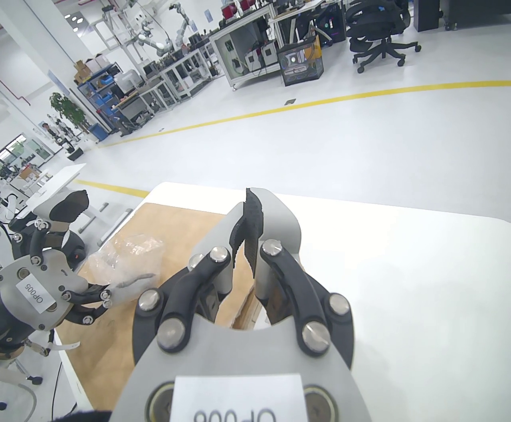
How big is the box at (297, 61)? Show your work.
Actual size ≈ 50.8 cm
Edges: (280, 66), (321, 56)
Size in the image = √((321 − 280)² + (66 − 56)²) = 42 px
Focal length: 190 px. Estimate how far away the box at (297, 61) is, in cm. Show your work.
Distance from the camera = focal length × actual size / size in the image = 190 × 50.8 / 42 = 229.8 cm
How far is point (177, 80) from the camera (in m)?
4.141
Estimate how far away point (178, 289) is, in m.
0.069
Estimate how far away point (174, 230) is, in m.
0.286
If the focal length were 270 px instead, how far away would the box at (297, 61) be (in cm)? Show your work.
Distance from the camera = focal length × actual size / size in the image = 270 × 50.8 / 42 = 326.6 cm
